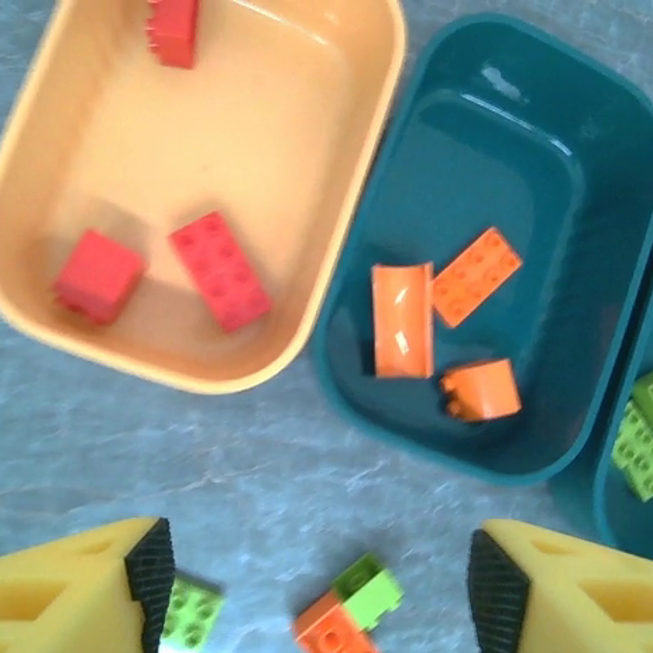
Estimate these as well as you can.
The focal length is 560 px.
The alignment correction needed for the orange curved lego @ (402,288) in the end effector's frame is 4.7 centimetres right and 4.1 centimetres down.
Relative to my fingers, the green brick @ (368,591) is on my right.
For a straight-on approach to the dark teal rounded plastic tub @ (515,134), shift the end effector 13.0 centimetres right and 3.5 centimetres up.
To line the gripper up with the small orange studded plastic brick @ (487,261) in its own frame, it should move 10.5 centimetres right and 3.7 centimetres down.
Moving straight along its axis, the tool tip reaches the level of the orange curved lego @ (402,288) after 23.2 centimetres.
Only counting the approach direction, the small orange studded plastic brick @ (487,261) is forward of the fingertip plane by 27.1 centimetres.
